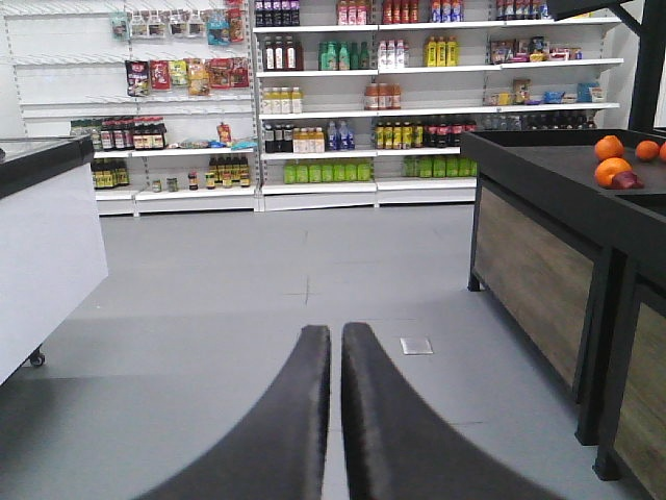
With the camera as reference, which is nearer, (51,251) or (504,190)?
(51,251)

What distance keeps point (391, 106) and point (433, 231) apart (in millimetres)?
1161

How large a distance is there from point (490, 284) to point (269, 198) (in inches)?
85.40

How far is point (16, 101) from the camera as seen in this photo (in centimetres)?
403.1

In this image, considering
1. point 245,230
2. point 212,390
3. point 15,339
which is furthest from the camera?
point 245,230

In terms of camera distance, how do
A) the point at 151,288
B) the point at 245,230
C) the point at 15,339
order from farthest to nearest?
the point at 245,230, the point at 151,288, the point at 15,339

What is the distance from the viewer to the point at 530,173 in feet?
5.010

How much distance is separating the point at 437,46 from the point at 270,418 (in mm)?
4097

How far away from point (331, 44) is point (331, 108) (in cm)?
52.1

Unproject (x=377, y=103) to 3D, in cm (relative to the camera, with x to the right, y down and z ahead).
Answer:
(35.9, -99.6, 394.8)

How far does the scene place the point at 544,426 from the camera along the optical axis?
1.550m

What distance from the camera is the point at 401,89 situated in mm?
4076

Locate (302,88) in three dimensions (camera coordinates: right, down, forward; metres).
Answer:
(-0.221, -1.147, 4.062)

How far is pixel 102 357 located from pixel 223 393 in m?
0.570

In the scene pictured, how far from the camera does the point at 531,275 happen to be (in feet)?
5.755

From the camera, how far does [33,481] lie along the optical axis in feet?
4.594

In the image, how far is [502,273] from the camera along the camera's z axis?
2.038 metres

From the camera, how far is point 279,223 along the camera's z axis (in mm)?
3668

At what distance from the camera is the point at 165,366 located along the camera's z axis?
1.929 m

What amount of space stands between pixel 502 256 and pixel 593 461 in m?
0.820

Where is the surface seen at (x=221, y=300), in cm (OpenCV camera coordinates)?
(-52.2, 32.1, 246.3)

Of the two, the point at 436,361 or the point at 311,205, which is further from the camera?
the point at 311,205

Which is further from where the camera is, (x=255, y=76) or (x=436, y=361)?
(x=255, y=76)
